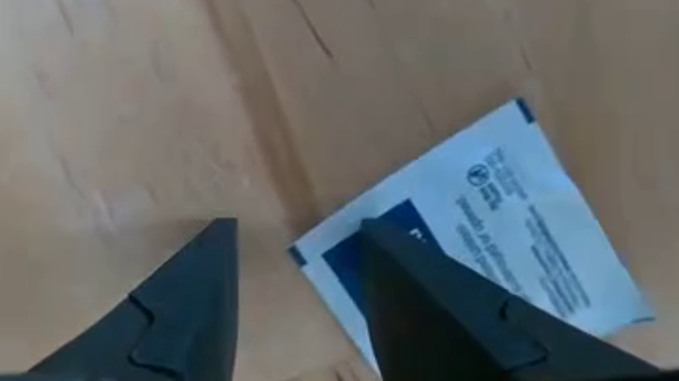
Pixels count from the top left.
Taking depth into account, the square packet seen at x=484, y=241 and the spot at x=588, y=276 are 2.0 cm apart.
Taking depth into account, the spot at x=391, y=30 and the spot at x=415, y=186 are 2.5 cm apart.
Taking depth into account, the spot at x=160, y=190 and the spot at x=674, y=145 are 8.4 cm apart.
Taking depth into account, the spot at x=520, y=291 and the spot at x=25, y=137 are 8.6 cm apart.
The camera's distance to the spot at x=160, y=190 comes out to 9.7 cm.
